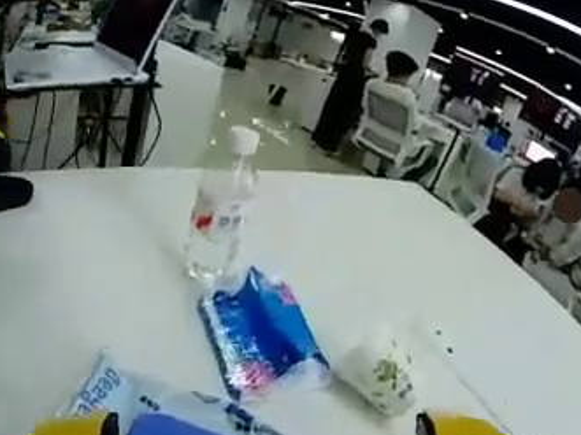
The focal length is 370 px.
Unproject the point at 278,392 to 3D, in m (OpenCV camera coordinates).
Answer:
(-0.010, 0.162, 0.318)

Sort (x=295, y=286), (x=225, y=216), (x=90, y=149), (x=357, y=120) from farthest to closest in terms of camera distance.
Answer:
(x=357, y=120)
(x=90, y=149)
(x=295, y=286)
(x=225, y=216)

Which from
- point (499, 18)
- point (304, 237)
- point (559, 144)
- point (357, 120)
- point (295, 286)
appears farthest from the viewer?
point (499, 18)

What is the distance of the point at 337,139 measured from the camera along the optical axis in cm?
376.0

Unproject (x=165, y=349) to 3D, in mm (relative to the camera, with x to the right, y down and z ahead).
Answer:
(-116, 122, 314)

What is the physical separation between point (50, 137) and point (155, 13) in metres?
1.28

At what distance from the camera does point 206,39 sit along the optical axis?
5509 mm

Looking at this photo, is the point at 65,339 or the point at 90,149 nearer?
the point at 65,339

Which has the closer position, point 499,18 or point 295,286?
point 295,286

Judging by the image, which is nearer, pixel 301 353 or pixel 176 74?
pixel 301 353

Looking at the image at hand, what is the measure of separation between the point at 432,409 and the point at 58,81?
717 mm

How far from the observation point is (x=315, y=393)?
0.33 m

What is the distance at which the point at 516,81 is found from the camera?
4803mm

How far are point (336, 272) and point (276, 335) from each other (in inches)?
8.65

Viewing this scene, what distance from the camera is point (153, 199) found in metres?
0.54

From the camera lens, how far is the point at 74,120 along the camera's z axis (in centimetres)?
157.8

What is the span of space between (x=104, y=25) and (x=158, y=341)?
0.82 meters

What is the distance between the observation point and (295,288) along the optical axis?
46.9 cm

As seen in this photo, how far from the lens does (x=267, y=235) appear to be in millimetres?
557

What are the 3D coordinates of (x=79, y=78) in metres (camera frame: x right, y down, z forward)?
(-0.354, -0.251, 0.532)

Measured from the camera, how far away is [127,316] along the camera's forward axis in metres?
0.33

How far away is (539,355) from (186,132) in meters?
2.03

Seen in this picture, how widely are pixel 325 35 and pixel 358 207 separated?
5216 mm
